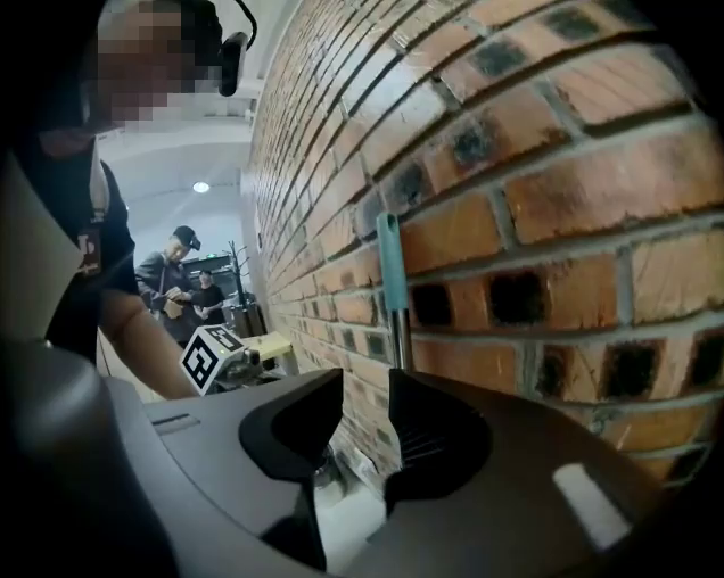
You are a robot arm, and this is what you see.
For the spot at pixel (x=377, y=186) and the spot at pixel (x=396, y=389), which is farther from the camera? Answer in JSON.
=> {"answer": "spot at pixel (x=377, y=186)"}
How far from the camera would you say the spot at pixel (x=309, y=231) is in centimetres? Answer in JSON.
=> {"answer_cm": 36.5}
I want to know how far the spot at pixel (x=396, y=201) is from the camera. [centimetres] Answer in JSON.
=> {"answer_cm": 16.8}
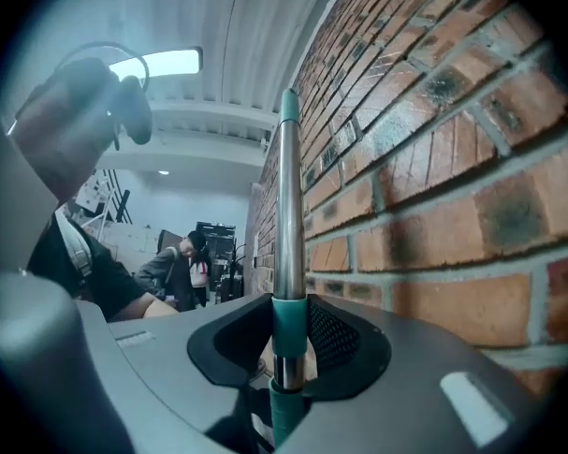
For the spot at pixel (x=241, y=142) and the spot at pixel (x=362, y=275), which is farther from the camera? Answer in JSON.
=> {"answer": "spot at pixel (x=241, y=142)"}
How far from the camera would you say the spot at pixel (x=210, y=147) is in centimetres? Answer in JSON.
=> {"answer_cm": 148.5}
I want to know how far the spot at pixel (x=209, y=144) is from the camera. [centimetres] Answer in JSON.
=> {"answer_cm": 148.5}
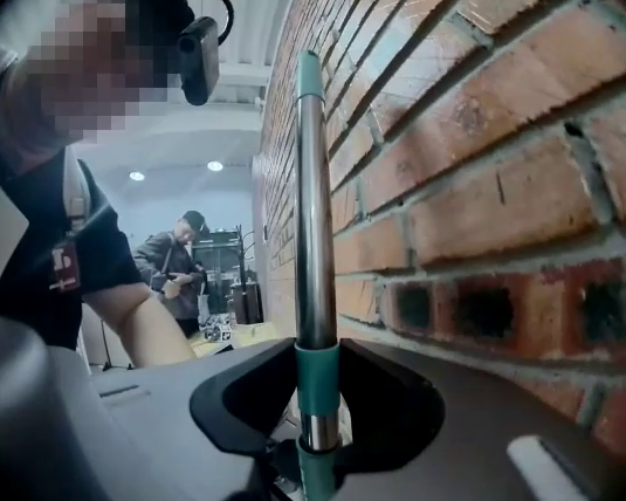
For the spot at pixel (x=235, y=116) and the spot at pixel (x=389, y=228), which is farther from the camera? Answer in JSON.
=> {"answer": "spot at pixel (x=235, y=116)"}
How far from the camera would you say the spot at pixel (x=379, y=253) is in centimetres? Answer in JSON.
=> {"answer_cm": 16.9}
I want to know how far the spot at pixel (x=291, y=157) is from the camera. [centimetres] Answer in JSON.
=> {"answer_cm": 46.6}
